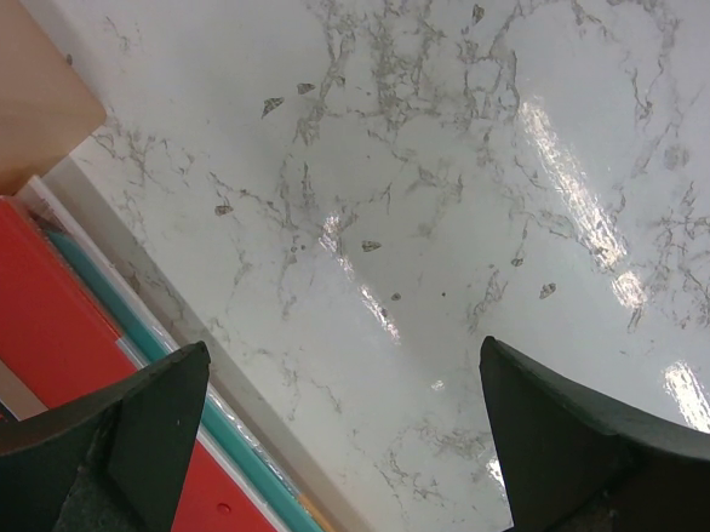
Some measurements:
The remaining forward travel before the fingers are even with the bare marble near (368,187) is 0.128 meters.
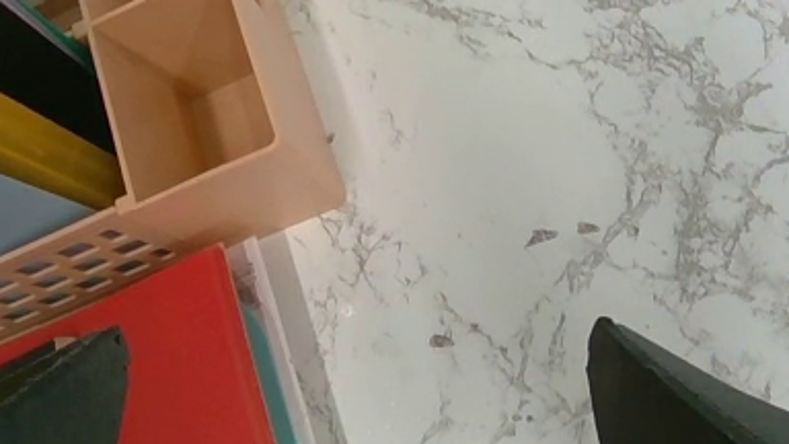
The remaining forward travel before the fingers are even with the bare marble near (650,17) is 0.224 meters.
